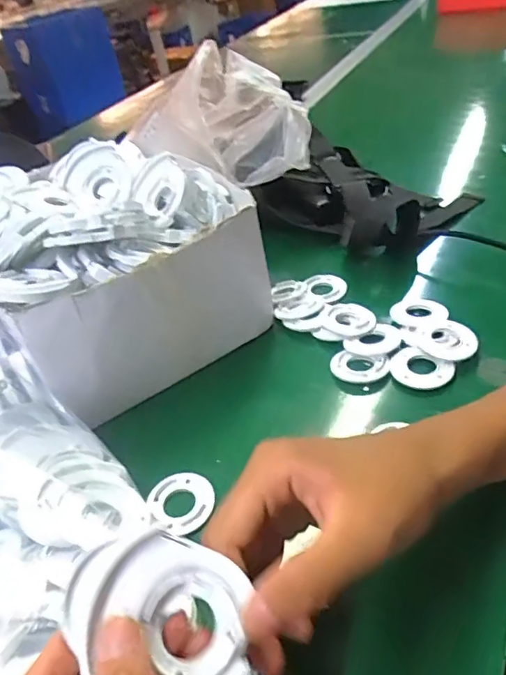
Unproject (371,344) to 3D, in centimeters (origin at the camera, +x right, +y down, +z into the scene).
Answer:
(9.4, 0.6, 40.7)

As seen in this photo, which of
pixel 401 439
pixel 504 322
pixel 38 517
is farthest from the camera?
pixel 504 322

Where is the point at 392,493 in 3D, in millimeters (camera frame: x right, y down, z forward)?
(56, 63, 208)

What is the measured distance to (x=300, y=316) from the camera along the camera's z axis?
44.5 cm

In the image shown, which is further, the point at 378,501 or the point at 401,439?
the point at 401,439

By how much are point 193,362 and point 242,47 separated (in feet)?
4.287

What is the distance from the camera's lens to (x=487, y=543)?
0.273 meters

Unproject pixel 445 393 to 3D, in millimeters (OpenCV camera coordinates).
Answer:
(136, 40, 367)

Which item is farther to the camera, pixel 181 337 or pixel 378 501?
pixel 181 337

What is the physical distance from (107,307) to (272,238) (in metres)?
0.283

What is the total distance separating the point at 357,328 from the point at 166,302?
0.505 feet

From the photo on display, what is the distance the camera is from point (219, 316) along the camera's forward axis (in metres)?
0.428

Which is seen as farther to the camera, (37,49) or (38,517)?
(37,49)

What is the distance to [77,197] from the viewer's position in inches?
17.30

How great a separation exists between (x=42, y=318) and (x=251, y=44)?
136.1 centimetres

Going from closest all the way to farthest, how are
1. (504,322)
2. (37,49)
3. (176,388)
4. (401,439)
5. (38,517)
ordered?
(401,439) < (38,517) < (176,388) < (504,322) < (37,49)

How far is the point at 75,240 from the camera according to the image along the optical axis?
13.55 inches

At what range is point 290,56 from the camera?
1425 mm

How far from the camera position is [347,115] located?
130.9 centimetres

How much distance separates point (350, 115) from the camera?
51.52 inches

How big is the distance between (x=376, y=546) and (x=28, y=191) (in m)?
0.410

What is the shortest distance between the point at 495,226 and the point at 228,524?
46.5cm

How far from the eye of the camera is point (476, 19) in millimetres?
1328
